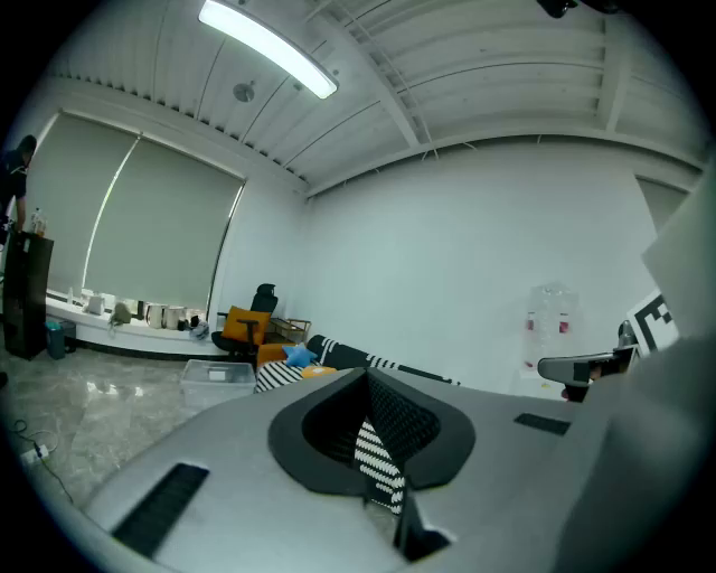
- Say which is more distant from the camera: pixel (484, 256) or pixel (420, 428).
A) pixel (420, 428)
B) pixel (484, 256)
- B) pixel (484, 256)
- Tell me the distance from the camera to pixel (255, 263).
A) 4 feet
B) 7 feet
- B) 7 feet
- What's the depth to pixel (209, 287)?
A) 3 feet
B) 11 feet
C) 6 feet
D) 2 feet
- C) 6 feet
